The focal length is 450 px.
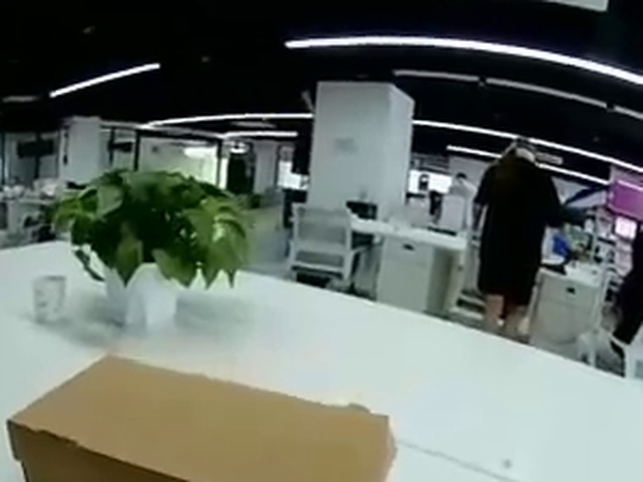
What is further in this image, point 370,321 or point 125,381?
point 370,321

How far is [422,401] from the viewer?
62.8cm

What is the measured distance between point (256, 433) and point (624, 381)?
935mm

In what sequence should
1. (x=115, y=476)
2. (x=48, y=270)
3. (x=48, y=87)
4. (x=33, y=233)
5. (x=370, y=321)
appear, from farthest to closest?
1. (x=48, y=87)
2. (x=33, y=233)
3. (x=48, y=270)
4. (x=370, y=321)
5. (x=115, y=476)

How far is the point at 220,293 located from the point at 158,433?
79.7cm

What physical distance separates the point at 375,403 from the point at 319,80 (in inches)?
231.43

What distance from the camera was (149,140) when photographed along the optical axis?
6.055 meters

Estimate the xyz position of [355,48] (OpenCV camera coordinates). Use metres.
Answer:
(0.450, -2.218, 4.871)

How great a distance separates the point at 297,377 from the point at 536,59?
14.064 feet

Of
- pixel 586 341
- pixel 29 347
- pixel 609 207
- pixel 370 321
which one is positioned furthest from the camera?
pixel 609 207

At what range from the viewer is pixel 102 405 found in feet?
1.088

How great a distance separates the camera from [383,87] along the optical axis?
5668 millimetres

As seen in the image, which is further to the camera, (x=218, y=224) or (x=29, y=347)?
(x=218, y=224)

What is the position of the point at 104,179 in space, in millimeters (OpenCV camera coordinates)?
(-361, -121, 716)

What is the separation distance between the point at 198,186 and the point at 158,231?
120 mm

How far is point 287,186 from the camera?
6121 mm

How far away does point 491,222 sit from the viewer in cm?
274.1

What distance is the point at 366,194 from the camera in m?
5.830

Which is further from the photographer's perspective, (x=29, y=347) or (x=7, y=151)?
(x=7, y=151)

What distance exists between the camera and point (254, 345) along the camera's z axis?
76.8 centimetres

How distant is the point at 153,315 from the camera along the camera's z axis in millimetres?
798

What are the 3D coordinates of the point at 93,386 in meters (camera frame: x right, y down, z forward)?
(-0.209, 0.127, 0.364)

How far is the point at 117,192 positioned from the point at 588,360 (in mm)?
2586
